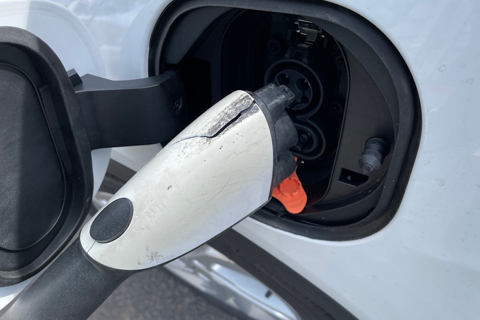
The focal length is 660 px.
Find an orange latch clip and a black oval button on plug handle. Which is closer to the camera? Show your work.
Orange latch clip: pixel (291, 194), depth ≈ 46.0 cm
Black oval button on plug handle: pixel (112, 221), depth ≈ 40.8 cm
Compare the depths: 40.8 < 46.0
Closer to the camera: black oval button on plug handle
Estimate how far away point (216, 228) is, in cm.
42.1
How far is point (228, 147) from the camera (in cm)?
39.5
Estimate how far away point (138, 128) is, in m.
0.452
